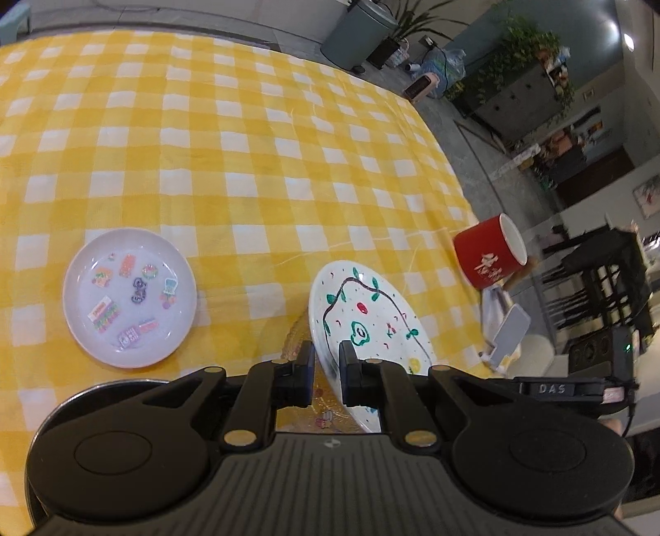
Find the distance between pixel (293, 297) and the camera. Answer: Pixel (293, 297) sits 0.265 m from the camera.
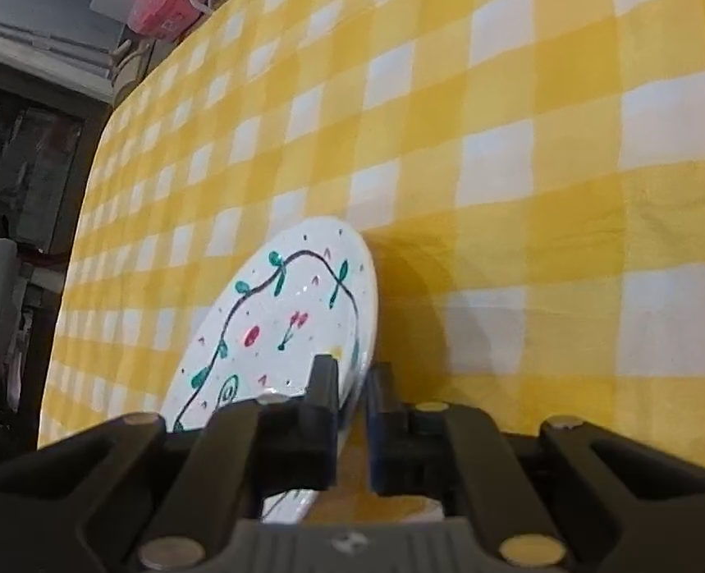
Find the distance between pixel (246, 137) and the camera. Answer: Pixel (246, 137) sits 0.338 m from the camera.
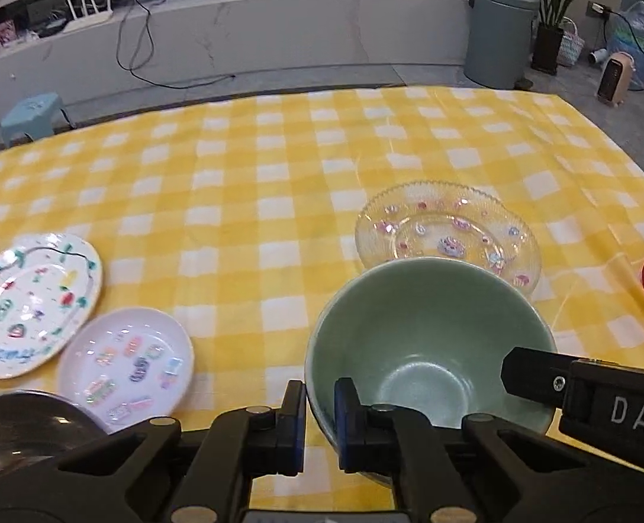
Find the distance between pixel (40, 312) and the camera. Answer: Pixel (40, 312) sits 0.302 m from the camera.
